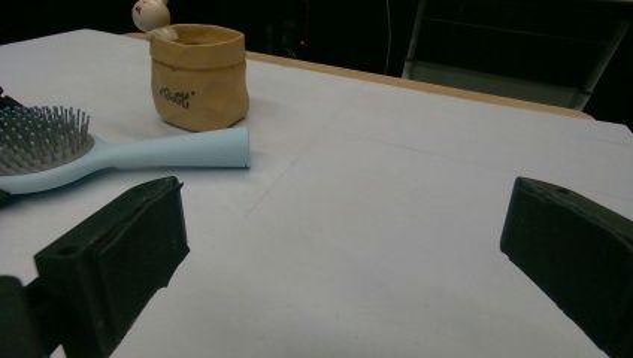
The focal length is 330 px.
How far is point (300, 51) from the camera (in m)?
1.952
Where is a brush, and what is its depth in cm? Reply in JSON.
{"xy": [160, 154], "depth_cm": 22.9}
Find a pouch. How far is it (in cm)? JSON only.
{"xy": [199, 76], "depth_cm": 25.6}
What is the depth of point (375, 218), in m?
0.209
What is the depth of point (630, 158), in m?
0.286
